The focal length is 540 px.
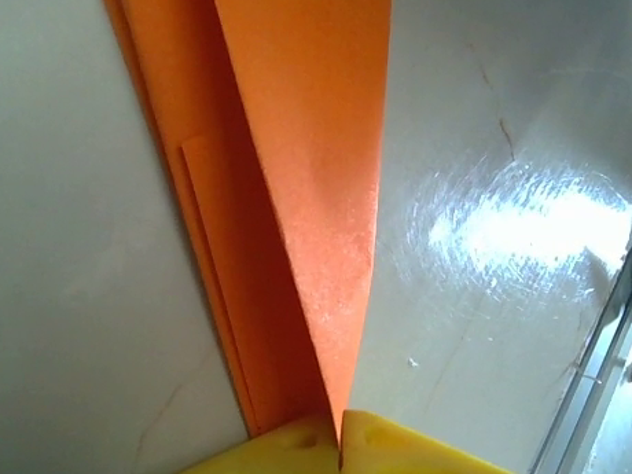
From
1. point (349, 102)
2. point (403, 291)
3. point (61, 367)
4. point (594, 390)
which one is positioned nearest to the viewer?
point (61, 367)

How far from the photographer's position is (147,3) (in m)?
0.060

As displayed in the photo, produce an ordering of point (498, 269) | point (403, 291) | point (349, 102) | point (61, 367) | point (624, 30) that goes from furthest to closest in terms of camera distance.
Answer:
point (624, 30) → point (498, 269) → point (403, 291) → point (349, 102) → point (61, 367)

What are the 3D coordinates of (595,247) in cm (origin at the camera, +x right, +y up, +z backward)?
(10.7, -0.4, -20.3)

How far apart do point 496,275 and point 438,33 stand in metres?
0.067

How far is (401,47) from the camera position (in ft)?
0.316

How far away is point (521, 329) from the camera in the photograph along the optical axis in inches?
6.32

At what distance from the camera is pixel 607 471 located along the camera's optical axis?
0.281 meters

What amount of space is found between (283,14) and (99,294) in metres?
0.043

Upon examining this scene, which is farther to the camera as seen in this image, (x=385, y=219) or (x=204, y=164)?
(x=385, y=219)

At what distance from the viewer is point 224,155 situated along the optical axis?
0.070 meters

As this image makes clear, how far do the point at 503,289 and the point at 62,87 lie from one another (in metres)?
0.122

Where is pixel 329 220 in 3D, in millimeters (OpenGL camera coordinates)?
(2, 3, -85)

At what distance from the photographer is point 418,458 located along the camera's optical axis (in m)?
0.072

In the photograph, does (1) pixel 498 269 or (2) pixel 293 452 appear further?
(1) pixel 498 269

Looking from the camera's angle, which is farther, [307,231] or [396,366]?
[396,366]

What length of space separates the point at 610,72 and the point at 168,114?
0.173 meters

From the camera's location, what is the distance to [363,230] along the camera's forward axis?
3.58 inches

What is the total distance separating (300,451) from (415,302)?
4.8 centimetres

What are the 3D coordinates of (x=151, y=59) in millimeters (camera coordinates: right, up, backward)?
(-19, 20, -62)

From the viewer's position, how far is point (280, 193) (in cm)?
7.7

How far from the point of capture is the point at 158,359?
0.071 metres

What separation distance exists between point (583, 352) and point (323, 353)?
6.59 inches
